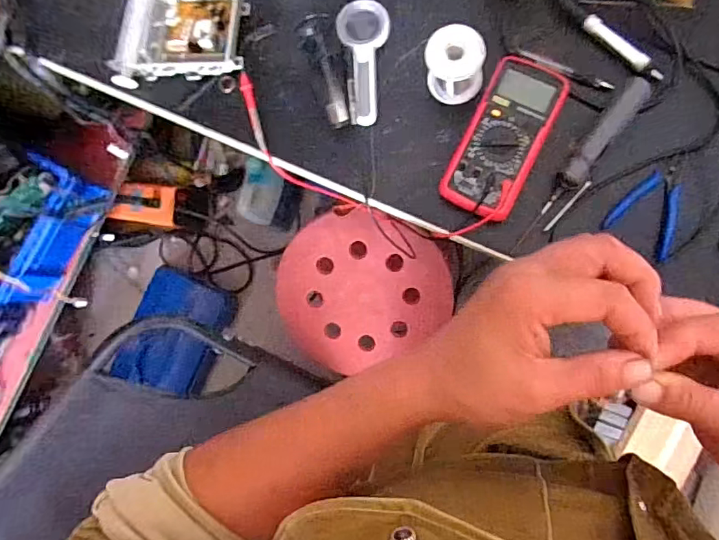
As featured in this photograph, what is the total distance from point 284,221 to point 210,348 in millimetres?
652

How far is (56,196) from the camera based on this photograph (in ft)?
3.491

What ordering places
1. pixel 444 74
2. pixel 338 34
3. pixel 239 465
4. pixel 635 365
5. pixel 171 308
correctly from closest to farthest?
pixel 635 365
pixel 239 465
pixel 444 74
pixel 338 34
pixel 171 308

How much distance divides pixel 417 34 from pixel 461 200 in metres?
0.243

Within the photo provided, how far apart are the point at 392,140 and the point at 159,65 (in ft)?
1.068

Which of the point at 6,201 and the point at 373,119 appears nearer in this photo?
the point at 373,119

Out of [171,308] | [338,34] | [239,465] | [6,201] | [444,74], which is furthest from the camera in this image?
[171,308]

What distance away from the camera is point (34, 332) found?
3.846 ft

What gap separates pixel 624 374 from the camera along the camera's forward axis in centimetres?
21.5

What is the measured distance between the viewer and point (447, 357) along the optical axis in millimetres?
236

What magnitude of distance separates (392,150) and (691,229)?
379 mm

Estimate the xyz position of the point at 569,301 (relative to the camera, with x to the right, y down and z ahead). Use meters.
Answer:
(0.093, 0.014, 0.216)

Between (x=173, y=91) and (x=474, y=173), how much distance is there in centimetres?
42.0

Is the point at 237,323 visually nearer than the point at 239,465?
No

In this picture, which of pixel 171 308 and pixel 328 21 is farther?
pixel 171 308

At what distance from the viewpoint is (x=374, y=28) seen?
2.173 ft

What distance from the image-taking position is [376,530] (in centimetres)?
19.2

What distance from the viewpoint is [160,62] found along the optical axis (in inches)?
27.27

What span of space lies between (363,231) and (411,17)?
1.110 ft

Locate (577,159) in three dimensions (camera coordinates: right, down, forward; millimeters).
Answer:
(263, -132, 588)

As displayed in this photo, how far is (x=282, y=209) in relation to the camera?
134.1cm

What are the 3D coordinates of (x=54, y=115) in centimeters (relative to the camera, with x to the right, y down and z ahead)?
(-64.1, -32.6, 112.3)

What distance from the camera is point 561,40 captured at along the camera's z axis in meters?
0.633
